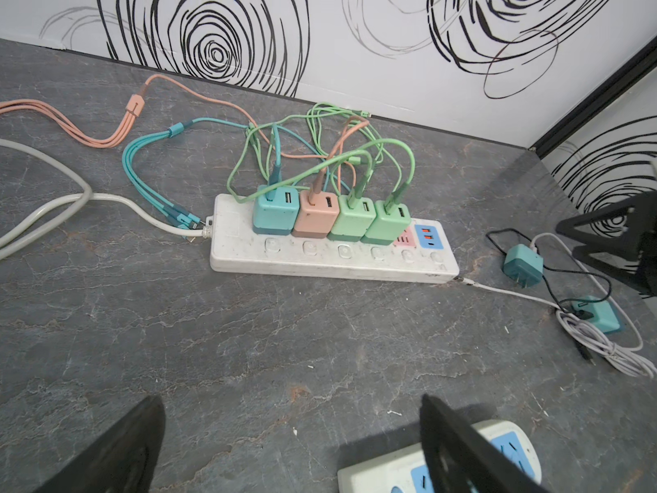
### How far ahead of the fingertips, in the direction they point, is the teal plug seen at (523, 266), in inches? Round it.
11 inches

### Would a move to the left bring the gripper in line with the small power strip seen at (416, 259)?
No

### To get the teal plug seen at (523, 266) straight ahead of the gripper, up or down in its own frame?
Down

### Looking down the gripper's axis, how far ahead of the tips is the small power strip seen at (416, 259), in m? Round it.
0.23 meters

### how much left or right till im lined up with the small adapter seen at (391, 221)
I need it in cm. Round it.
Right 11 centimeters

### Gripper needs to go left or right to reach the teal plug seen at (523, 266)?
Right

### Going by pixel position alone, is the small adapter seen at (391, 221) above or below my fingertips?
Above

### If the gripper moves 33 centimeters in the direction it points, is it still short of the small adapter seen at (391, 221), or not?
No

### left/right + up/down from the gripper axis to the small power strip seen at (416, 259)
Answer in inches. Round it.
Right 6 inches and down 3 inches

